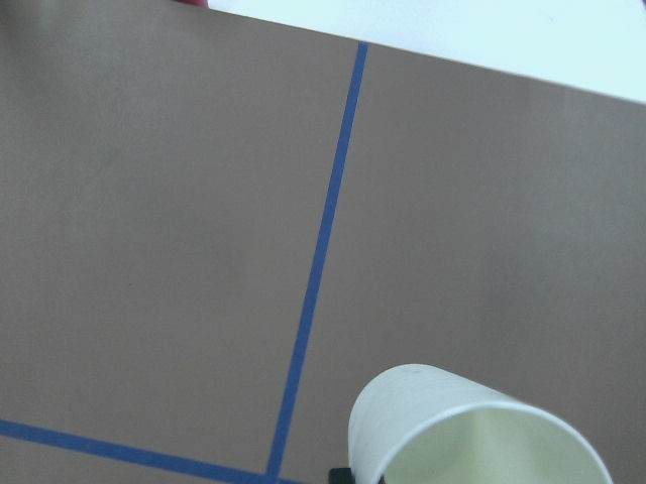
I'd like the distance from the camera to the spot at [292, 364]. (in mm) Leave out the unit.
371
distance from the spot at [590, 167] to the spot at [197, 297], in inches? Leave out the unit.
15.7
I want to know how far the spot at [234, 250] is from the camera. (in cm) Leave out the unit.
39.7
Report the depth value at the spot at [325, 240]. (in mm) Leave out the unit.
409
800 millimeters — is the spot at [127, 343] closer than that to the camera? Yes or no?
yes
